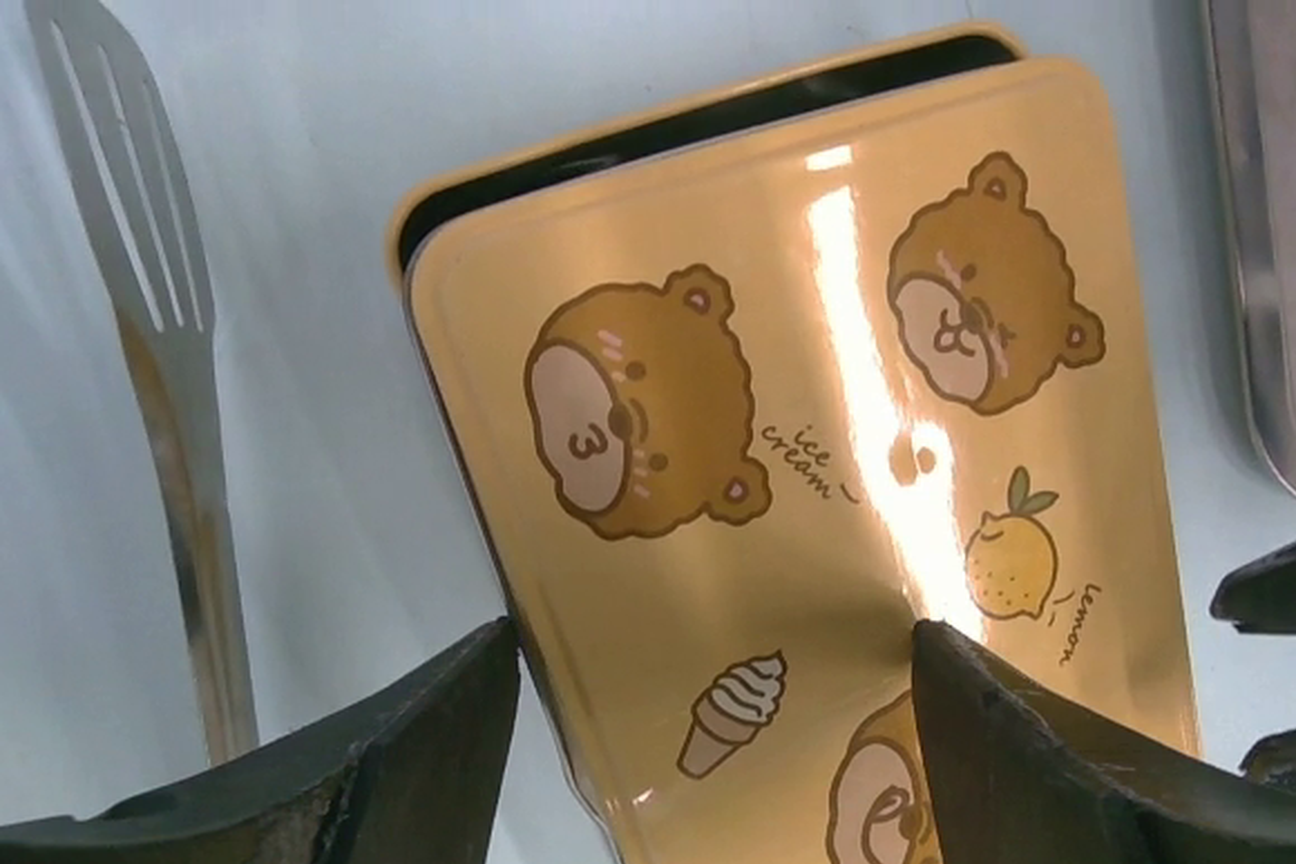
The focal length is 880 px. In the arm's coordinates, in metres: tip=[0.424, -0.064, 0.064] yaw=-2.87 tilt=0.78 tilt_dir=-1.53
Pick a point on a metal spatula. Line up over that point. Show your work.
Metal spatula: pixel (121, 155)
Where the gripper would land: (711, 646)
Gap right in the image: about -0.101 m
Gap up in the image: about 0.088 m
Image right, in the arm's axes = (cos(yaw), sin(yaw)) = (cos(-2.87), sin(-2.87)) = (-0.963, -0.268)
Image up, in the arm's axes = (-sin(yaw), cos(yaw)) = (0.268, -0.963)
Move = gap right * image right + gap up * image up = -0.101 * (-0.963, -0.268) + 0.088 * (0.268, -0.963) = (0.121, -0.058) m
Goal = tip + move = (0.424, -0.064) + (0.121, -0.058) = (0.545, -0.122) m
Length of the move = sqrt(0.121^2 + (-0.058)^2) = 0.134 m
Lined up to begin with (within 0.02 m)? 0.134 >= 0.02, so no
